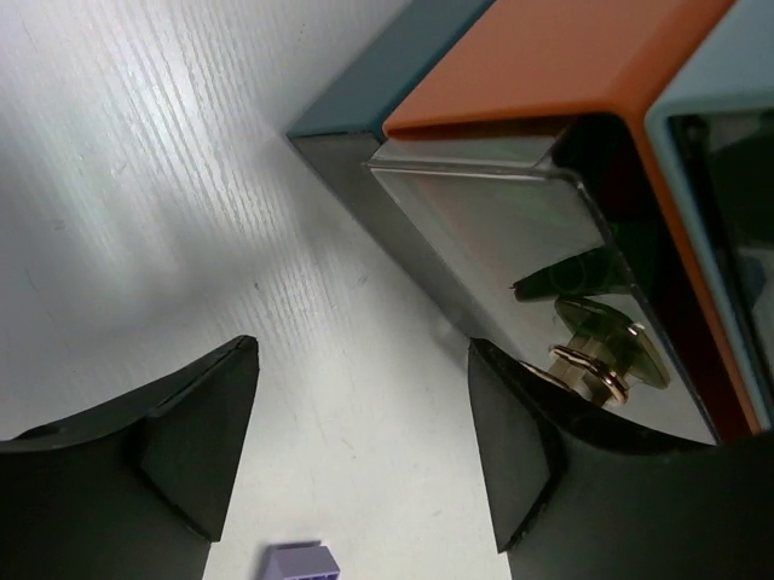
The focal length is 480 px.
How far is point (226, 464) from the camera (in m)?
0.121
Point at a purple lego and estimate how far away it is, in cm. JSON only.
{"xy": [307, 556], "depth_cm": 24.4}
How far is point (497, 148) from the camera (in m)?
0.089
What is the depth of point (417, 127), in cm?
11.1
